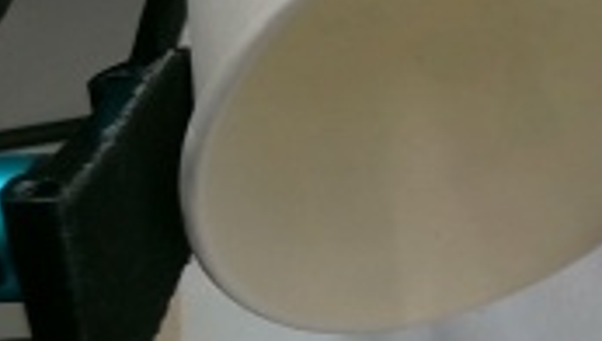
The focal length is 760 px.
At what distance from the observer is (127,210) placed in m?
0.083

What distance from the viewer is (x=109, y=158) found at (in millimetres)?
80

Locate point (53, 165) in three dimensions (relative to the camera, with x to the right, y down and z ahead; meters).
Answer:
(-0.025, -0.001, 0.080)

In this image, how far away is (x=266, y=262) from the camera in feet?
0.309

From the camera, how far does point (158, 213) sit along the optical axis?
0.089m

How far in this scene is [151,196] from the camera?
88 mm

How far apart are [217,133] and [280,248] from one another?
0.061 feet

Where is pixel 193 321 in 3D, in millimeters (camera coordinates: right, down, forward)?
(-33, 47, 244)

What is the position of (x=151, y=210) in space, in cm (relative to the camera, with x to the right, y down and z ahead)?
(-1.6, 0.4, 8.7)

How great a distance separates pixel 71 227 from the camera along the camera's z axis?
73 millimetres

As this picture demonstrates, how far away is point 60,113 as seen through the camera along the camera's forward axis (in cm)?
157.8

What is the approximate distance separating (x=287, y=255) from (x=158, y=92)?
2.5 cm

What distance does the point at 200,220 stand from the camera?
0.089 metres

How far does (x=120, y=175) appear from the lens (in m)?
0.082
